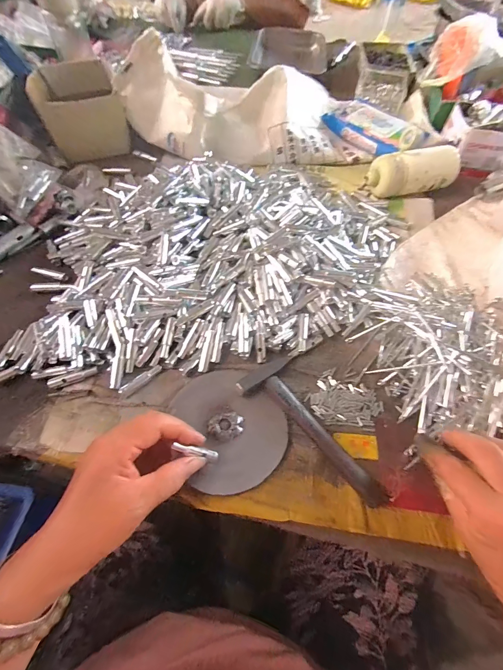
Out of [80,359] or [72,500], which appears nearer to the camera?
[72,500]

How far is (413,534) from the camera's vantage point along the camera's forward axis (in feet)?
0.936

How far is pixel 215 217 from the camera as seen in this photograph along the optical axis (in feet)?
1.522

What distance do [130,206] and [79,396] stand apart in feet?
1.011

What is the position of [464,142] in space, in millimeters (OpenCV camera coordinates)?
(381, -345, 560)

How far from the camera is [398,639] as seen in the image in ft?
1.141

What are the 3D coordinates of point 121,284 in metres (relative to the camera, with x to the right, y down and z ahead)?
(-0.169, -0.066, 0.406)

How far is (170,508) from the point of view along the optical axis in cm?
39.6

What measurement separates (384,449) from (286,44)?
1.102m

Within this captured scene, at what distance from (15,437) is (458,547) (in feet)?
1.445

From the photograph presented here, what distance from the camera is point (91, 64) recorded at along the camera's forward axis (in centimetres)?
61.9

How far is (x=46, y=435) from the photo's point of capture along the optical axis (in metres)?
0.329

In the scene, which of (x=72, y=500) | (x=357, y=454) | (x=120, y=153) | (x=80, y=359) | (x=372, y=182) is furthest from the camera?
(x=120, y=153)

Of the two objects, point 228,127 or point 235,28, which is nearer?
point 228,127

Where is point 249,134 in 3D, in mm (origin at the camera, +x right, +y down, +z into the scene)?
(-4, -362, 565)

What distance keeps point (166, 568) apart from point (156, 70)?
2.417 feet

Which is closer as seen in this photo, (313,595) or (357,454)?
(357,454)

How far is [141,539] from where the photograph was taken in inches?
15.35

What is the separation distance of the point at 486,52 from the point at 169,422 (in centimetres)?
85.2

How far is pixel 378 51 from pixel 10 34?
2.999ft

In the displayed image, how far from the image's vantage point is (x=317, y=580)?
403mm

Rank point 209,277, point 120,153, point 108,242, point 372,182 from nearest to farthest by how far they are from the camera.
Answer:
point 209,277 → point 108,242 → point 372,182 → point 120,153

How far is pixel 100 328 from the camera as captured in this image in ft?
1.226
